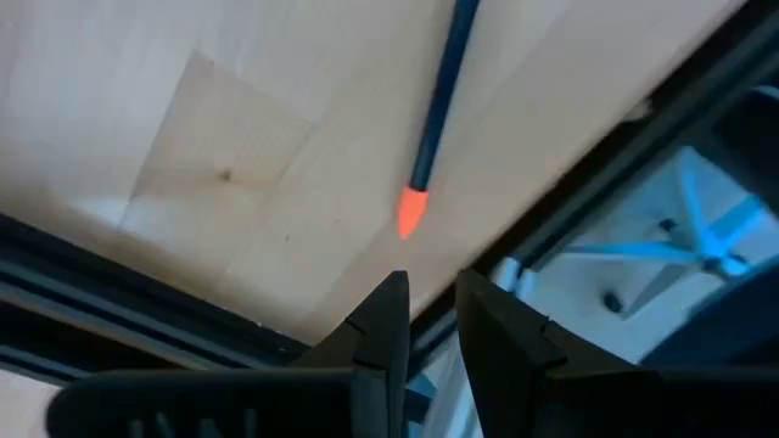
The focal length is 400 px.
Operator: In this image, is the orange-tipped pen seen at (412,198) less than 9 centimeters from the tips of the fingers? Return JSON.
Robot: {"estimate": true}
